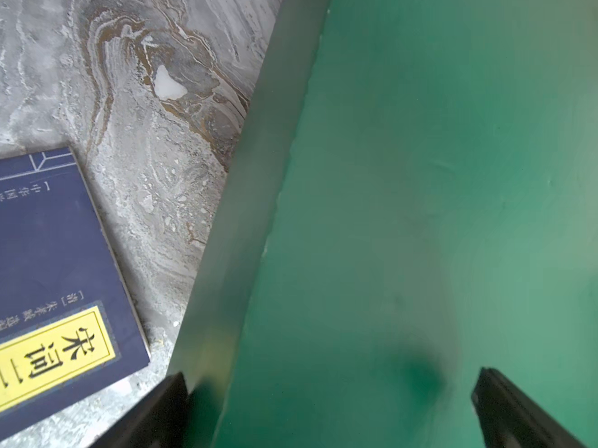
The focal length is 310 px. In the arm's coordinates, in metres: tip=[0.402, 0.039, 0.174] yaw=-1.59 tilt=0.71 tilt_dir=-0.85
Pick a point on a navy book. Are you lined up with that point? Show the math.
Navy book: at (24, 333)
Spot straight below the gripper: (333, 384)
Error right in the image ≈ -0.104 m
Error up in the image ≈ -0.010 m, ignoring height (the point only appears above the landing spot because of the viewpoint)
Image right, in the arm's axes = (cos(yaw), sin(yaw)) = (cos(-1.59), sin(-1.59)) = (-0.019, -1.000)
Image up, in the arm's axes = (-sin(yaw), cos(yaw)) = (1.000, -0.019)
Move = error right × image right + error up × image up = -0.104 × (-0.019, -1.000) + (-0.010) × (1.000, -0.019) = (-0.008, 0.104) m
Target = tip + move = (0.402, 0.039) + (-0.008, 0.104) = (0.394, 0.143) m
Distance to move = √((-0.008)² + 0.104²) = 0.104 m
Lined up (within 0.02 m)? 0.104 ≥ 0.02, so no
